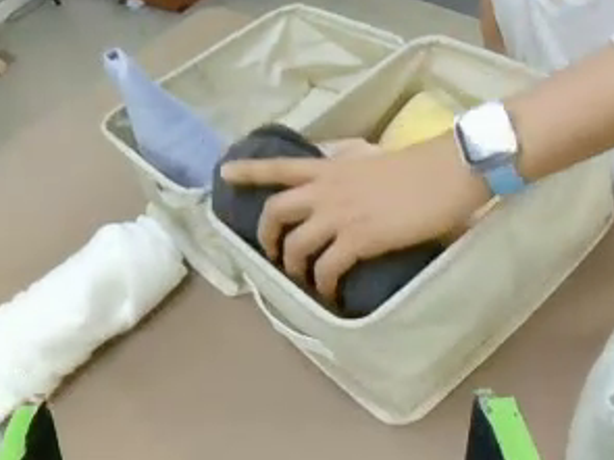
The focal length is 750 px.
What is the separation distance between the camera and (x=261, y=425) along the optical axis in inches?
24.60

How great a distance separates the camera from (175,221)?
0.743 m

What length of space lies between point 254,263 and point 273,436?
0.156 meters

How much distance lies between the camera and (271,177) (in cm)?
54.0

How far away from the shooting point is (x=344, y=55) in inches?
34.07

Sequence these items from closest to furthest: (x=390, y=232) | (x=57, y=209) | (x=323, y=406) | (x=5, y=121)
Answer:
(x=390, y=232) < (x=323, y=406) < (x=57, y=209) < (x=5, y=121)

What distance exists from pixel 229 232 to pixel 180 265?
0.174 meters

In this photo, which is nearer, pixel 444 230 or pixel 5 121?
pixel 444 230

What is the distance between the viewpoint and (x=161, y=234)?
74.3cm

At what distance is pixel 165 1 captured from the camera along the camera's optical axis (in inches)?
135.52

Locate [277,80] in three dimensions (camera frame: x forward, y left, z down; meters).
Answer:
(0.886, 0.034, -0.178)

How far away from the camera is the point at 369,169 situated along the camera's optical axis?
0.499 meters

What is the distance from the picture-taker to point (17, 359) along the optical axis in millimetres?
681

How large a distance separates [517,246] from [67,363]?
0.435m

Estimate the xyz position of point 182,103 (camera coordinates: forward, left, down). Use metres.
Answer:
(0.764, 0.128, -0.131)

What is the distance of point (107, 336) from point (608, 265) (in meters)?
0.474

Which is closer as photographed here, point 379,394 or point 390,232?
point 390,232
